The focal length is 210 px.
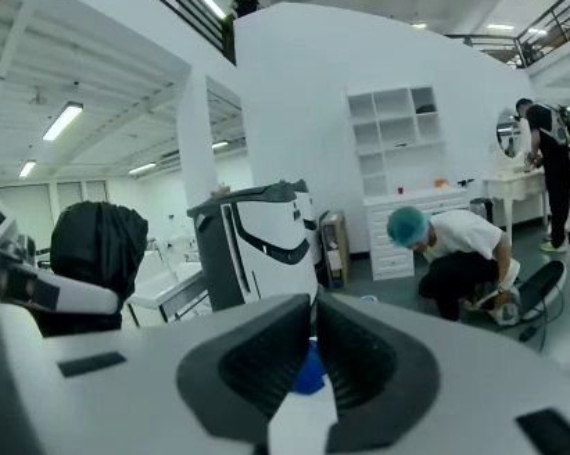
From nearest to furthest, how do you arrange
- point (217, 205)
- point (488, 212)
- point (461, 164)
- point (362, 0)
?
1. point (217, 205)
2. point (488, 212)
3. point (461, 164)
4. point (362, 0)

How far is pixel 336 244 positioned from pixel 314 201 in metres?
0.748

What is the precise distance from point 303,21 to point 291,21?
0.504ft

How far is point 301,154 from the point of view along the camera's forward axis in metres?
2.322

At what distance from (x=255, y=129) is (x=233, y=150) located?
2350 mm

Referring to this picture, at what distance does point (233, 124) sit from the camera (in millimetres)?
3819

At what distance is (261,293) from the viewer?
1273mm

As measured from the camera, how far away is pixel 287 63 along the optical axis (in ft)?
6.874

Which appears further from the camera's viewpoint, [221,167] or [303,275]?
[221,167]

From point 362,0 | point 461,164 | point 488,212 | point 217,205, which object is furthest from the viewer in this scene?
point 362,0

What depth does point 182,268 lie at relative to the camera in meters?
1.770

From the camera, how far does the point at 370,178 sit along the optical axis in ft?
6.704

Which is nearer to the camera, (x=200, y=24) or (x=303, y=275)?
(x=303, y=275)

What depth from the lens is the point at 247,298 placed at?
131.0cm

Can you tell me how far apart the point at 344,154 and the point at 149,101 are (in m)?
2.672

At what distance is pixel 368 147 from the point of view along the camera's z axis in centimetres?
197.0

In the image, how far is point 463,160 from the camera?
1.767 metres

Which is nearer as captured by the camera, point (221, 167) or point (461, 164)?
point (461, 164)

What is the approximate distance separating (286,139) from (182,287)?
6.148 feet

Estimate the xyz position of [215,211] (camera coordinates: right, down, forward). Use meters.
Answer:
(-0.420, -0.089, 1.250)

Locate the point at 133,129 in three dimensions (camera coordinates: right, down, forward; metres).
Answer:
(-2.730, -1.601, 3.077)

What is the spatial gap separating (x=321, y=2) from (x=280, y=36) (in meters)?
3.857

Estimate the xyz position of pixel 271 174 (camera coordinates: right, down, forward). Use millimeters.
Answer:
(-177, -647, 2503)
